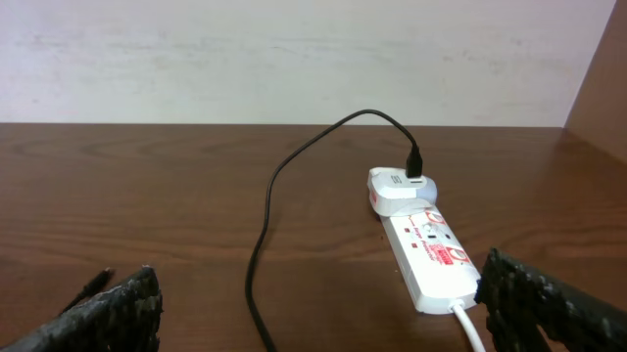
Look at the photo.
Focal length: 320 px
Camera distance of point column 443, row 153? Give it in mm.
529 millimeters
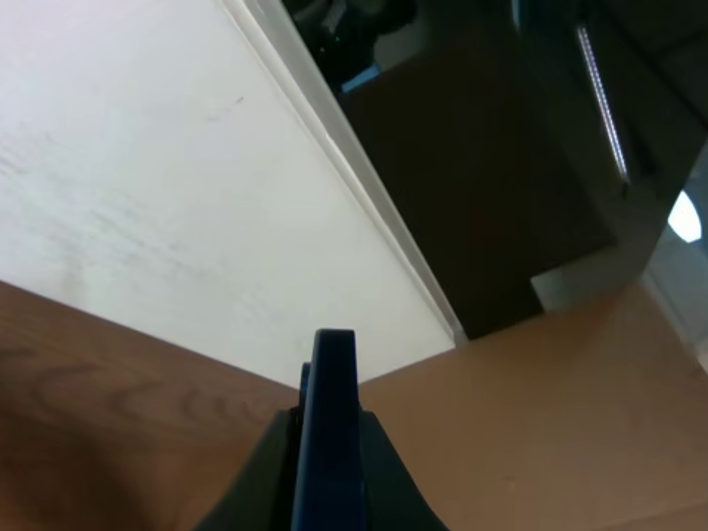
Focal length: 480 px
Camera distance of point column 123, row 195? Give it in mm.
424 millimeters
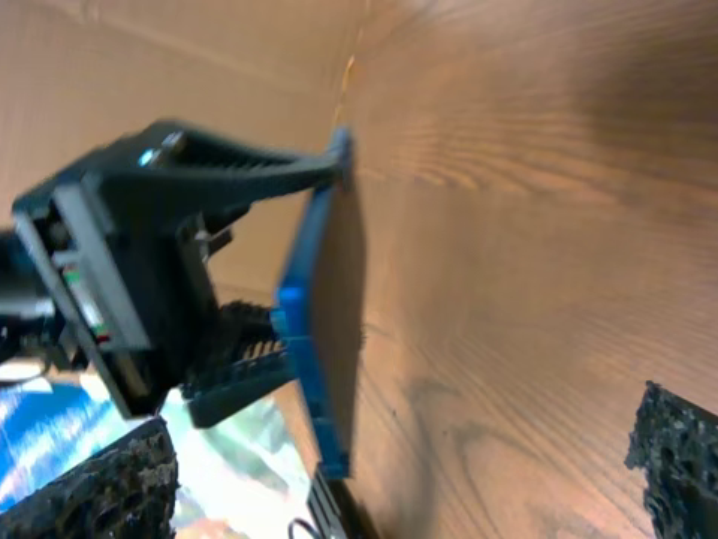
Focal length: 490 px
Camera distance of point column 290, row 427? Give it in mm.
851 millimeters
